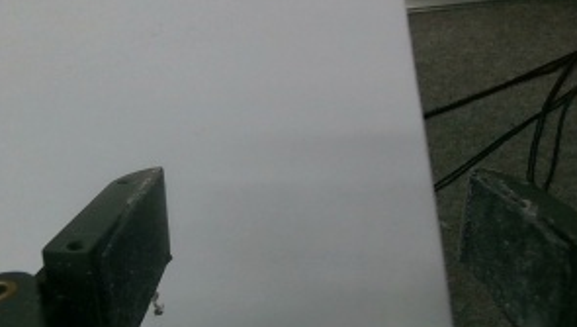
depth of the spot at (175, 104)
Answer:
Depth: 18.4 cm.
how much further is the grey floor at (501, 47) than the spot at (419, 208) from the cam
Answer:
The gap is 108.3 cm.
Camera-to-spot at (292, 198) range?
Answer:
Its depth is about 14.5 cm.
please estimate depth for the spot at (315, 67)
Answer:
I'd estimate 18.2 cm.
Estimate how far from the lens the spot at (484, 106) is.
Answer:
The spot at (484, 106) sits about 110.8 cm away.
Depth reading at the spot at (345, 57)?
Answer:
Close to 18.2 cm.
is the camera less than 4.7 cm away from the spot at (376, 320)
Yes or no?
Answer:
No.
